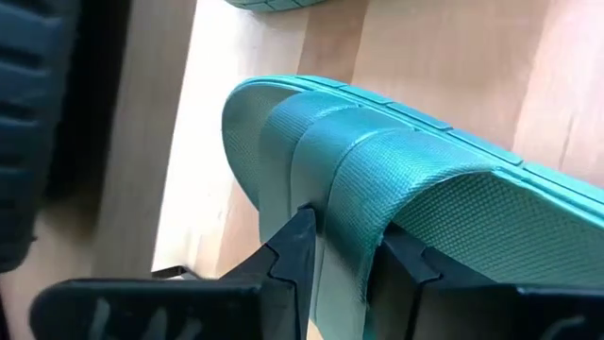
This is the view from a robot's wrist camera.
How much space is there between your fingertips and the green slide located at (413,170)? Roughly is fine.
4 centimeters
